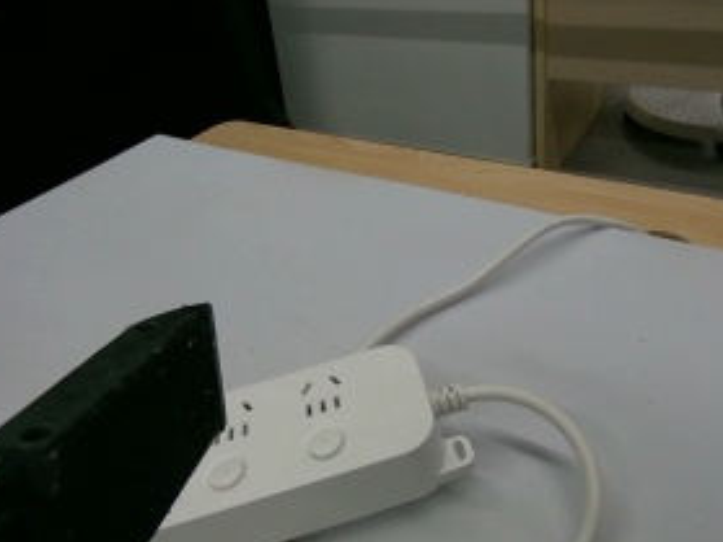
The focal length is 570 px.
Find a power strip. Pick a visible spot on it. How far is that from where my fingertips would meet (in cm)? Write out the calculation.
Where the fingertips would meet: at (474, 312), depth ≈ 11.2 cm
Power strip: at (327, 452), depth ≈ 22.5 cm
Forward = object depth - fingertip depth = 22.5 - 11.2 = 11.3 cm
Right of the fingertips ≈ -5.0 cm
Down from the fingertips ≈ 6.3 cm
Distance = √(forward² + right² + down²) = √(11.3² + (-5.0)² + 6.3²) = 13.9 cm
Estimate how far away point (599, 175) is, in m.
1.644
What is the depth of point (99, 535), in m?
0.064
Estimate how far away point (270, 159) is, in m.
0.559
